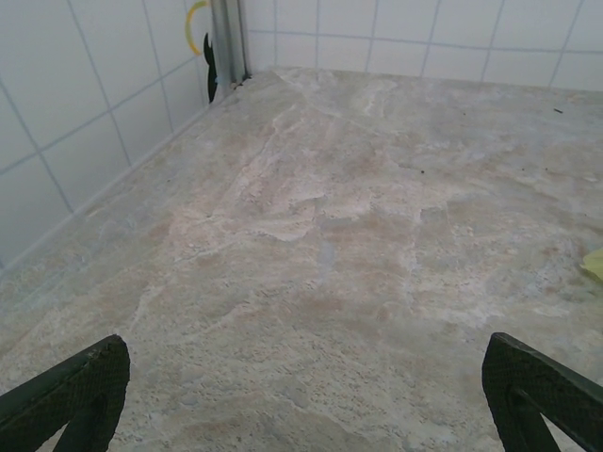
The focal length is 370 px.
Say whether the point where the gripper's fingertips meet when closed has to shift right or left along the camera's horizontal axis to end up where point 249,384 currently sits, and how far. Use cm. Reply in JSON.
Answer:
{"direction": "left", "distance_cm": 2.4}

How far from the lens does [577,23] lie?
40.6 centimetres

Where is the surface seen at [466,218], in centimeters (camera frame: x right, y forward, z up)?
(11.3, 24.9, 0.6)

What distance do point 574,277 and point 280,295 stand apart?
16.6 centimetres

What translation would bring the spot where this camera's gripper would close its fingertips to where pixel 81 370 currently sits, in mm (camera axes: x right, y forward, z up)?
(-47, -19, 3)

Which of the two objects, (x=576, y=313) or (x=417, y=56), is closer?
(x=576, y=313)

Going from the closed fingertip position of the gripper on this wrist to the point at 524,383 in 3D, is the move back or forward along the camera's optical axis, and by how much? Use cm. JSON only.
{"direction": "back", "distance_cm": 1.8}

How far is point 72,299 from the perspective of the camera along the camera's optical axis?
20.3 cm

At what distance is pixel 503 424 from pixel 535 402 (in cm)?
1.6

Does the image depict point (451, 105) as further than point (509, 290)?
Yes

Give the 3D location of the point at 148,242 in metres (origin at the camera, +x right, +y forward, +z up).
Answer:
(-0.098, 0.238, -0.010)

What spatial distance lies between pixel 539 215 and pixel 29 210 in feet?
1.24

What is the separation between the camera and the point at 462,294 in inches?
7.85

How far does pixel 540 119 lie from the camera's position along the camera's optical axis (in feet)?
1.20

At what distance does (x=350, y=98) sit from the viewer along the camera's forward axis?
0.42 metres

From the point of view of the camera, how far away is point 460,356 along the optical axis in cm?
17.1

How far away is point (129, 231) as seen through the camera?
247 millimetres

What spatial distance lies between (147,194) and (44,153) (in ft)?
0.32

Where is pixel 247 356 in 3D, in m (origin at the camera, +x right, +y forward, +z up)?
(-0.025, 0.175, -0.061)

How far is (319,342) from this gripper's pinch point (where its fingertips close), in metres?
0.09

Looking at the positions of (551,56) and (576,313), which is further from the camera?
(551,56)

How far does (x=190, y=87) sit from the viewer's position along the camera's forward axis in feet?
1.54

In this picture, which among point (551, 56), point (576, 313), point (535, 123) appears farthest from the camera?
point (551, 56)

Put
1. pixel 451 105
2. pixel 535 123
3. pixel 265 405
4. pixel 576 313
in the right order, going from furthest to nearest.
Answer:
pixel 451 105, pixel 535 123, pixel 576 313, pixel 265 405

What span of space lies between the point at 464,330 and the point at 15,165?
0.32 metres

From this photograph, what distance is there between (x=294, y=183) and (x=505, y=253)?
0.15 metres

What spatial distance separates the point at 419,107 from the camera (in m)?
0.39
